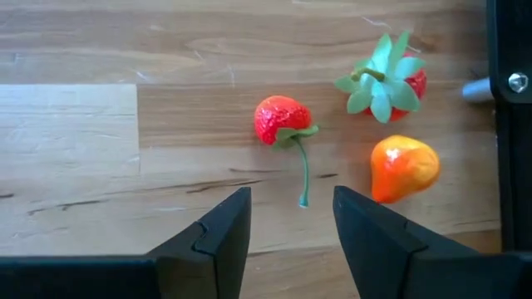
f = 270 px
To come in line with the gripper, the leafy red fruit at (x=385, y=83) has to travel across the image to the left.
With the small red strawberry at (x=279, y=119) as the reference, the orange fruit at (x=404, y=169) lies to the right in the picture.
